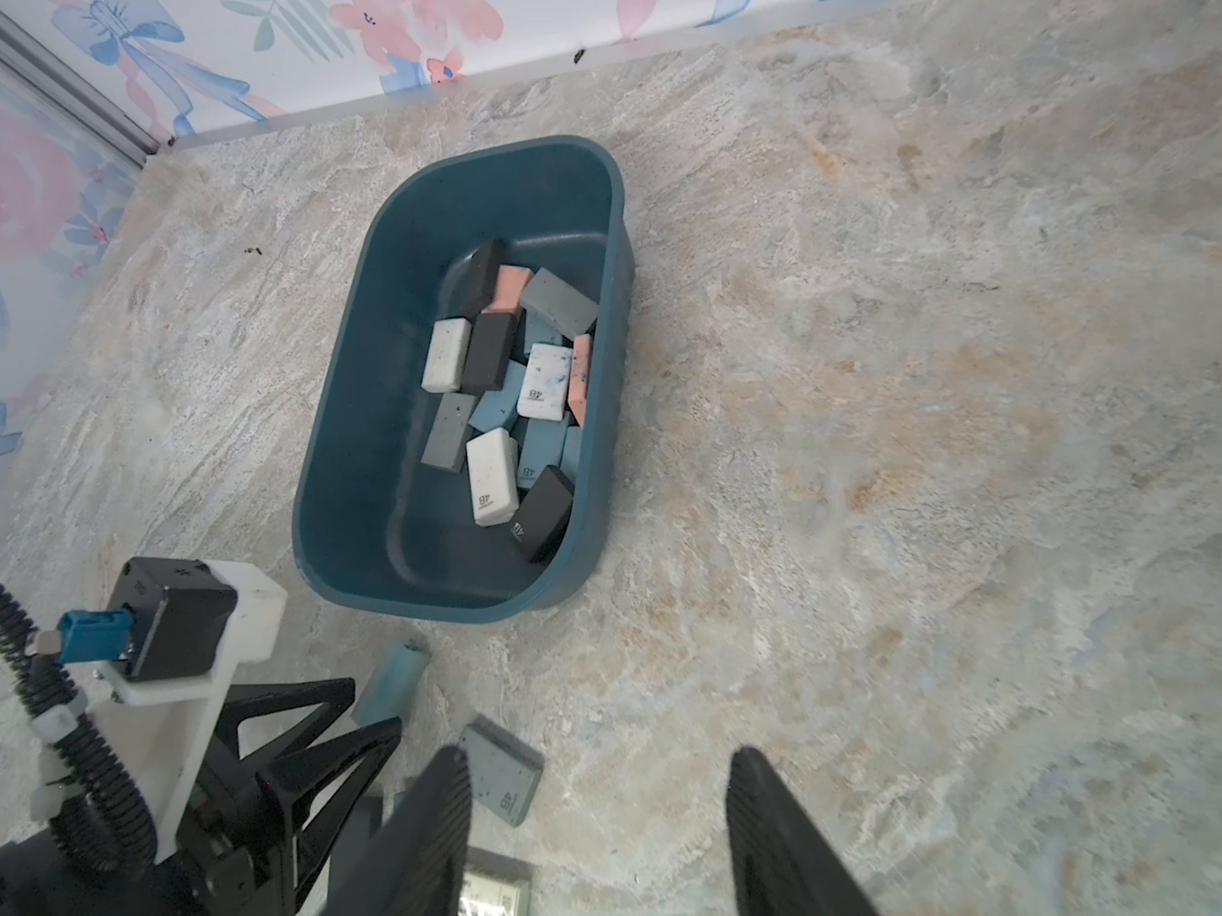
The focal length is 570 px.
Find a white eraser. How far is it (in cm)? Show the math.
Position in the image: (450, 338)
Edges: (438, 392), (454, 319)
Apparent size = sqrt((454 - 438)^2 + (392 - 319)^2) = 75 px
True size: about 4.7 cm
Distance = focal length * true size / apparent size = 570 * 4.7 / 75 = 35.7 cm
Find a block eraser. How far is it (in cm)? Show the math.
Position in the image: (489, 450)
Edges: (489, 431), (499, 523)
Apparent size = sqrt((499 - 489)^2 + (523 - 431)^2) = 93 px
True size: about 4.8 cm
Distance = focal length * true size / apparent size = 570 * 4.8 / 93 = 29.4 cm
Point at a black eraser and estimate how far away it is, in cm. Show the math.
Position in the image: (540, 521)
Edges: (524, 553), (564, 475)
Apparent size = sqrt((564 - 524)^2 + (553 - 475)^2) = 88 px
True size: about 4.5 cm
Distance = focal length * true size / apparent size = 570 * 4.5 / 88 = 29.1 cm
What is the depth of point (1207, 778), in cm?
19.8
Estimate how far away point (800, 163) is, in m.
0.332
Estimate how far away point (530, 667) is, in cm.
29.4
